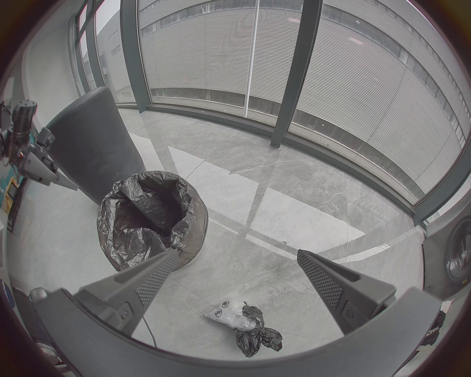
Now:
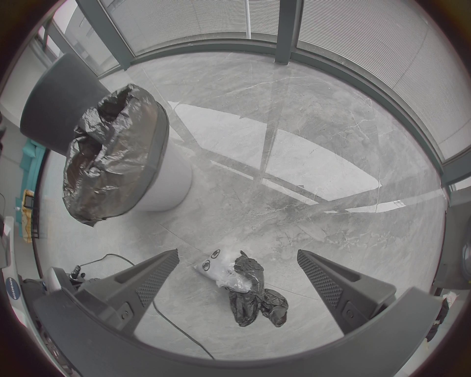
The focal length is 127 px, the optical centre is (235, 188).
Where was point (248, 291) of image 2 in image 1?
[253, 329]
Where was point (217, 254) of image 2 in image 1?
[227, 304]
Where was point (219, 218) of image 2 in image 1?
[225, 277]
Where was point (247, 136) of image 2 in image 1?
[248, 213]
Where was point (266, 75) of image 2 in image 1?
[262, 158]
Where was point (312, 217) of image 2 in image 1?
[295, 275]
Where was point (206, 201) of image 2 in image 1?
[215, 262]
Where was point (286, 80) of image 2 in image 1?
[277, 164]
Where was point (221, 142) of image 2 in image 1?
[228, 216]
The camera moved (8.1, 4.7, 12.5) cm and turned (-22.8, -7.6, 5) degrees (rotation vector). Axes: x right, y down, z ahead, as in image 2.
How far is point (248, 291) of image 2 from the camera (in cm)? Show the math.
In image 1: (253, 329)
Lens distortion: too large to triangulate
Estimated depth ≈ 18.5 cm
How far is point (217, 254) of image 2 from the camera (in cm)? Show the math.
In image 1: (227, 304)
Lens distortion: too large to triangulate
Estimated depth ≈ 24.7 cm
